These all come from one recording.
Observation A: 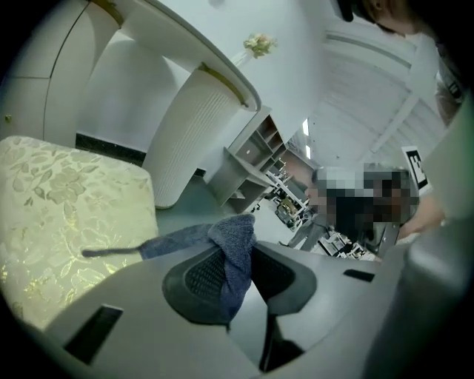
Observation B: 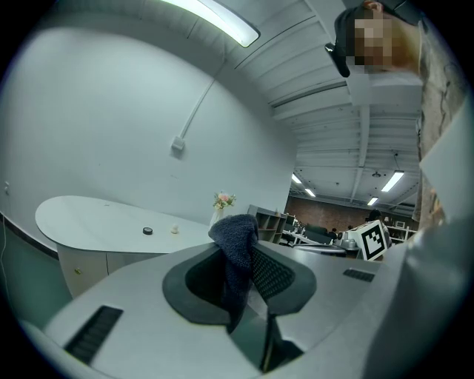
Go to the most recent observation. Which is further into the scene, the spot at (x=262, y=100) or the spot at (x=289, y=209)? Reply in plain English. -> For the spot at (x=262, y=100) versus the spot at (x=289, y=209), the deeper object is the spot at (x=289, y=209).
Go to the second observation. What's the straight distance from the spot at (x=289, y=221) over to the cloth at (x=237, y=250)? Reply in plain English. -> The spot at (x=289, y=221) and the cloth at (x=237, y=250) sit about 162.0 in from each other.
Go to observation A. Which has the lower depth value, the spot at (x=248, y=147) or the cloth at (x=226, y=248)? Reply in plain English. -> Between the cloth at (x=226, y=248) and the spot at (x=248, y=147), the nearer to the camera turns out to be the cloth at (x=226, y=248).
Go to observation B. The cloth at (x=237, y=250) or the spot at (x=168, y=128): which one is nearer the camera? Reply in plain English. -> Of the two, the cloth at (x=237, y=250) and the spot at (x=168, y=128), the one nearest the camera is the cloth at (x=237, y=250).
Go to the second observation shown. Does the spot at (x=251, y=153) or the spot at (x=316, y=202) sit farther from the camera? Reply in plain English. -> Comparing the spot at (x=316, y=202) and the spot at (x=251, y=153), the more distant object is the spot at (x=316, y=202).
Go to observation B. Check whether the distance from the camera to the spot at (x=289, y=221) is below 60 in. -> no
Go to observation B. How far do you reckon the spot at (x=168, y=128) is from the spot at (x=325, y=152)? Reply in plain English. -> The direct distance between the spot at (x=168, y=128) and the spot at (x=325, y=152) works out to 114.3 in.
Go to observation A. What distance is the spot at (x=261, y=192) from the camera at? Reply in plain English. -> The spot at (x=261, y=192) appears at a camera distance of 62.2 in.
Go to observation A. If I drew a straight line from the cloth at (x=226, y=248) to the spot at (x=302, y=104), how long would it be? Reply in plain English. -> The vector from the cloth at (x=226, y=248) to the spot at (x=302, y=104) has a length of 79.0 in.
